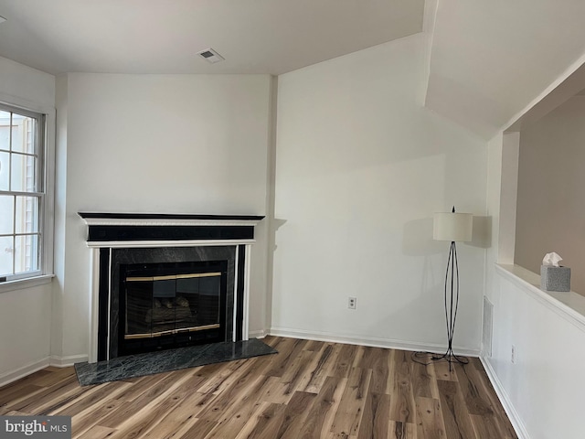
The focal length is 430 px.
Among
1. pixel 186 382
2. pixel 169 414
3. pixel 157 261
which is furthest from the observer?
pixel 157 261

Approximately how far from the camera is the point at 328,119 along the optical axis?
14.5 ft

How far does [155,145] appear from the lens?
4.02 meters

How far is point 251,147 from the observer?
4328mm

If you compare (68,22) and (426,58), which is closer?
(68,22)

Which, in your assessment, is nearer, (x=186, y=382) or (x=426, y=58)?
(x=186, y=382)

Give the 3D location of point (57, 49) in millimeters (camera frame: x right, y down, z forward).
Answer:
(-1816, -1308, 3279)

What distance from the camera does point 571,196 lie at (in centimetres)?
405

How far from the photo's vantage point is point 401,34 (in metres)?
4.09

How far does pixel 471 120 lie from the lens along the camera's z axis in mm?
3754

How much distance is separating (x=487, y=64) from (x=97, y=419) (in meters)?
3.32

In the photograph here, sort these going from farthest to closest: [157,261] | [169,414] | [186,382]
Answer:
[157,261] > [186,382] > [169,414]

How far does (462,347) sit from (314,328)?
57.4 inches

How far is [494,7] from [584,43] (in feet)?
1.39

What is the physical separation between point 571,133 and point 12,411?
5.12 metres

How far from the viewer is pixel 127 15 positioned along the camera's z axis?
119 inches

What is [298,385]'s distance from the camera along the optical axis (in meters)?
3.32

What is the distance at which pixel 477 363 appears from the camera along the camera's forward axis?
153 inches

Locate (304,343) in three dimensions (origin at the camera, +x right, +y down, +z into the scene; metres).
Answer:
(0.13, 1.27, 4.35)

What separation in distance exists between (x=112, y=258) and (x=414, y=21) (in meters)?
3.41

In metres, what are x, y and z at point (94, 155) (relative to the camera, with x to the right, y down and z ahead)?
(-1.77, -0.58, 3.79)

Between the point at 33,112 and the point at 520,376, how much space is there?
417 centimetres

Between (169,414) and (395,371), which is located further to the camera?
(395,371)
